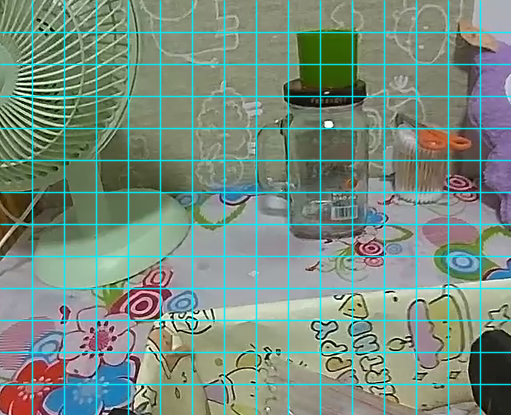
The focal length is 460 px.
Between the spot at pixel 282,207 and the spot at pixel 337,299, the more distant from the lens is the spot at pixel 282,207.
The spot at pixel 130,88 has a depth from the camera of 32.5 cm.
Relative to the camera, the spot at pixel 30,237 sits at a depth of 50.7 cm.
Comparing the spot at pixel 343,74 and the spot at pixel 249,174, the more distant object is the spot at pixel 249,174.
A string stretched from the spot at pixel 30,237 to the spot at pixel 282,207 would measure 29.9 cm.
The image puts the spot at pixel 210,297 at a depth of 36.9 cm.
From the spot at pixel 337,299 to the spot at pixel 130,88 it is 22.3 cm.
